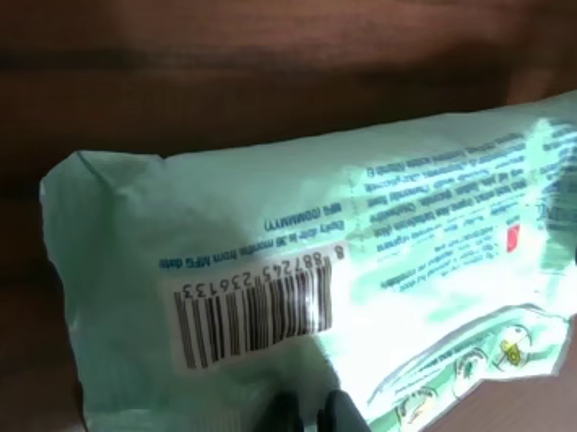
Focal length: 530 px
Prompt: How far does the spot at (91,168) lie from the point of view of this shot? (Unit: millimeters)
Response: Depth: 77 millimeters.

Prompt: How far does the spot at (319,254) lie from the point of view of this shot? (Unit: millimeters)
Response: Depth: 98 millimeters.

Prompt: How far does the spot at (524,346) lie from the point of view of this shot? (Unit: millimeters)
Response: Depth: 151 millimeters.

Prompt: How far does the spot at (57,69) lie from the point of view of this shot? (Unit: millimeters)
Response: Depth: 73 millimeters.

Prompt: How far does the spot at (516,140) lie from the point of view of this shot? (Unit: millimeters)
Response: Depth: 128 millimeters.

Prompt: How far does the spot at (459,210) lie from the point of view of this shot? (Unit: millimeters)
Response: Depth: 117 millimeters.

